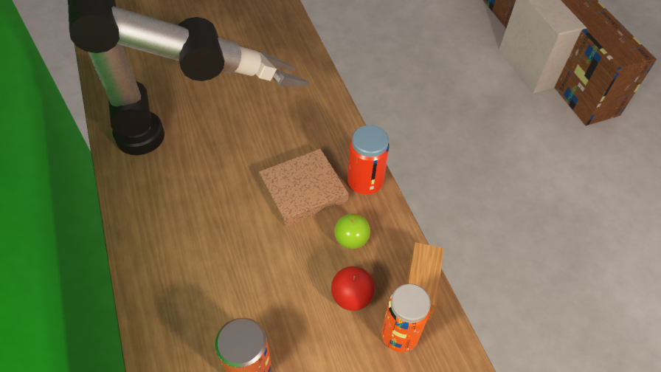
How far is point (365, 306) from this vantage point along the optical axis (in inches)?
36.87

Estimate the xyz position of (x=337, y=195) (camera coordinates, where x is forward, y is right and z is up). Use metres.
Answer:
(1.068, 0.013, -0.017)

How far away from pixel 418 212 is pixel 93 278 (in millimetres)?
1041

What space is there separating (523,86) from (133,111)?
1.71 meters

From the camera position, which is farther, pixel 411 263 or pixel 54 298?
pixel 54 298

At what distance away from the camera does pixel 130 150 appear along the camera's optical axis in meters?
1.13

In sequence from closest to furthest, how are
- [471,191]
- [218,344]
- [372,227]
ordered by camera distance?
[218,344]
[372,227]
[471,191]

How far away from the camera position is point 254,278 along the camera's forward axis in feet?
3.26

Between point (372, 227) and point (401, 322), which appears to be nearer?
point (401, 322)

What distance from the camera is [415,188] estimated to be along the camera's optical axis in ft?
6.53

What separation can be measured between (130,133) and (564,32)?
1.61 meters

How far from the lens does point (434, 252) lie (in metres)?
0.96

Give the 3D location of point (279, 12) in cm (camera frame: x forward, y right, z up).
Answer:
(141.7, -12.8, 43.3)

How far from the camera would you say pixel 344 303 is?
92.4 centimetres

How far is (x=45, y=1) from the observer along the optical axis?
8.348 feet

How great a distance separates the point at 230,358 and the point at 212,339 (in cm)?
13.8

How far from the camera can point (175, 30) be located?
3.111ft

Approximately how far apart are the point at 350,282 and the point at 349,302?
0.03m

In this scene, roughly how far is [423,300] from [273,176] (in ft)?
1.32

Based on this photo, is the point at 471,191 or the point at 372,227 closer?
the point at 372,227

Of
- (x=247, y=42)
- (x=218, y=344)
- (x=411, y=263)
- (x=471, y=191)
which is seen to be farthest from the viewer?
(x=471, y=191)

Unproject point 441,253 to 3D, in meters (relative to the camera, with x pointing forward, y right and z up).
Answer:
(0.959, 0.188, -0.114)

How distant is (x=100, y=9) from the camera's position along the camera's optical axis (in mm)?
892
